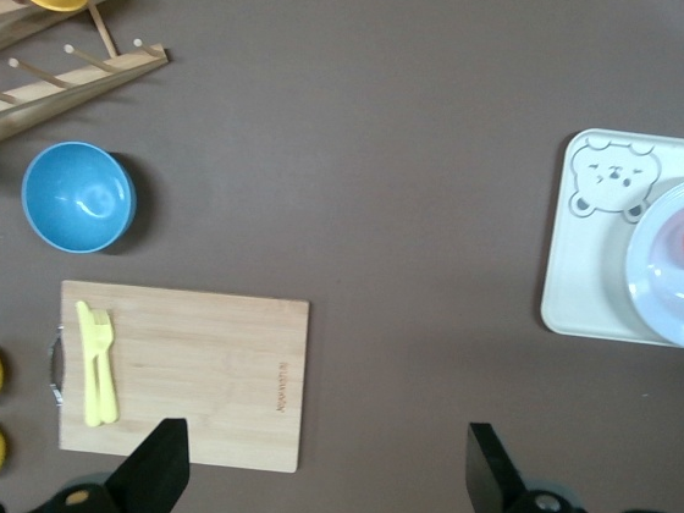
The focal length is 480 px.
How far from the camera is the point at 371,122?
0.612 metres

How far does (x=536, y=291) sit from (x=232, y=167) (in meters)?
0.432

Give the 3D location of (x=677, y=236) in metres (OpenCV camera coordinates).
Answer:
(0.436, -0.026, 0.597)

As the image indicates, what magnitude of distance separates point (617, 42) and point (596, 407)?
1.564 feet

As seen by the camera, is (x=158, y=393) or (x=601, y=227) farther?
(x=158, y=393)

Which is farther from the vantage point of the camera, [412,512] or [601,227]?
[412,512]

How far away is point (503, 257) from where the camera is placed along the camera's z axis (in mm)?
616

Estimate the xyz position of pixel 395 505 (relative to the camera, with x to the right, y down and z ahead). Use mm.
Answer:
(75, 349, 648)

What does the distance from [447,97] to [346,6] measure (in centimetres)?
17.1

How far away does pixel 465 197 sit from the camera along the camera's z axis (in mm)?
613

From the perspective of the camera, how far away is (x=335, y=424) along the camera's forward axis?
0.644m

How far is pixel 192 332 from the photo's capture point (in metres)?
0.632

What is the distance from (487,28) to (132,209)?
0.500 meters

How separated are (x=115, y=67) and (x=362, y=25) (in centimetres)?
30.9

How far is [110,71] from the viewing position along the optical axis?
59.1cm

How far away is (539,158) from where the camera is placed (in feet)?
1.982

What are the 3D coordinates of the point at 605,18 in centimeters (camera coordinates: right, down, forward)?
(33.1, -29.8, 58.7)

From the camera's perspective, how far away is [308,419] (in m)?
0.645

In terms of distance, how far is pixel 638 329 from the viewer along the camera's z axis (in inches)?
24.00

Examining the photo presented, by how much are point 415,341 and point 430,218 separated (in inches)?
6.51
